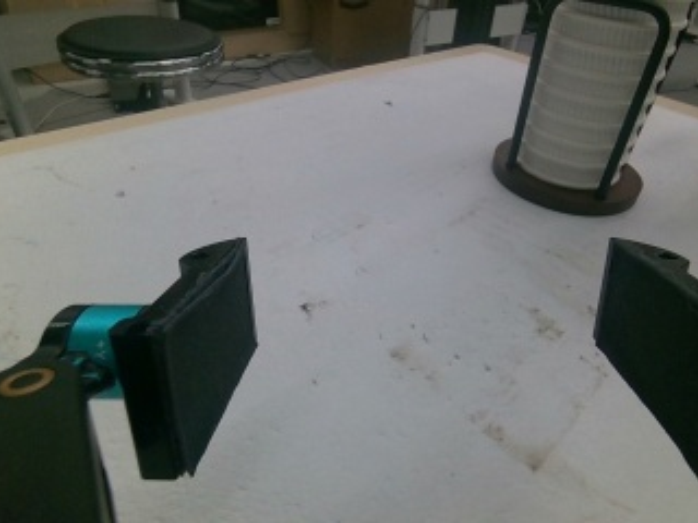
How far back from the lens is pixel (400, 495)? Roughly is fine.
Around 16 cm.
Does pixel (247, 354) or pixel (598, 105) sit farther from the camera?
Pixel (598, 105).
how far pixel (413, 358) from pixel (598, 105)
Roughly is fine.
Around 20 cm.
Can you tell how far pixel (413, 358) is from the camera? Roughly is fine.
Around 21 cm.
